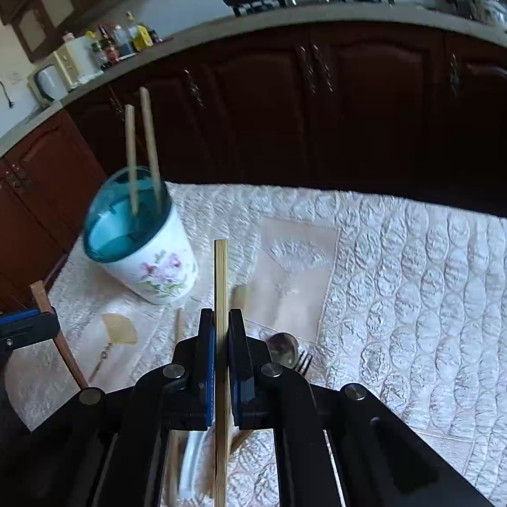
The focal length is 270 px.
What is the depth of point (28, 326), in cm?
14.2
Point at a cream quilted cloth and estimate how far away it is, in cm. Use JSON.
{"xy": [441, 305], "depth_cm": 20.2}
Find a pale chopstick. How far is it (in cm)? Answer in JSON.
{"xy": [130, 137], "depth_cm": 29.0}
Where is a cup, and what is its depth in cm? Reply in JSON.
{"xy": [145, 249], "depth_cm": 26.2}
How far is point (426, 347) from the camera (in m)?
0.190
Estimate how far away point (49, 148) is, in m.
1.072
